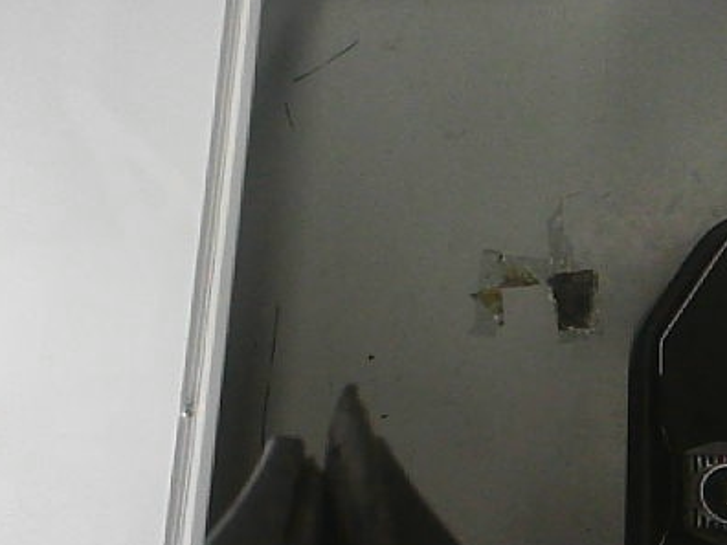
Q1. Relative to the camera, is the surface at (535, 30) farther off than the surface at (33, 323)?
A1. yes

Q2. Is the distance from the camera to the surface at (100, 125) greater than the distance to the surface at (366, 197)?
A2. no

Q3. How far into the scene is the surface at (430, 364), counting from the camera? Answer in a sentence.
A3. The camera is 39.2 inches from the surface at (430, 364).

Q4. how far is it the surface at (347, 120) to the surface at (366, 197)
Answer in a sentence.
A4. I get 3.9 inches.

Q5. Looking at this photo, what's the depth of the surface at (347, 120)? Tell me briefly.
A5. Roughly 42.4 inches from the viewpoint.

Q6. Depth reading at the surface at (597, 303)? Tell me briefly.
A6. About 38.5 inches from the camera.

